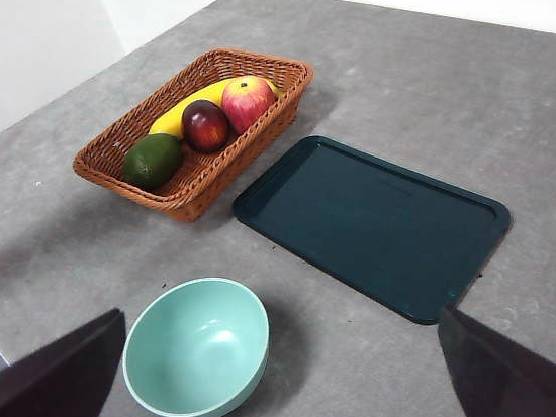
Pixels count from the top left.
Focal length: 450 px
Question: does the grey desk @ (405, 62) exceed 90 cm in distance from the camera
Write 1 for yes and 0 for no.
Answer: 0

Question: Order the avocado @ (152, 161) and the spot at (223, 69) by distance to the camera: which is closest?
Answer: the avocado @ (152, 161)

Question: Give me the range from the camera to the spot at (380, 280).
Answer: about 43.0 cm

Question: Less than 30 cm from the camera: is that where the basket @ (254, 138) is? Write 1 for yes and 0 for no.
Answer: 0

Question: dist the avocado @ (152, 161) to the dark purple-red fruit @ (205, 126)?
Answer: about 8.0 cm

Question: Along the viewing direction, how far away is the red-orange fruit @ (248, 103)?
Answer: about 56.9 cm

Question: The bowl @ (196, 348) nearer to the lens than the dark purple-red fruit @ (205, 126)? Write 1 for yes and 0 for no.
Answer: 1

Question: Kindly provide the distance between the grey desk @ (405, 62) and the dark tray @ (370, 224).
Answer: about 32.5 cm

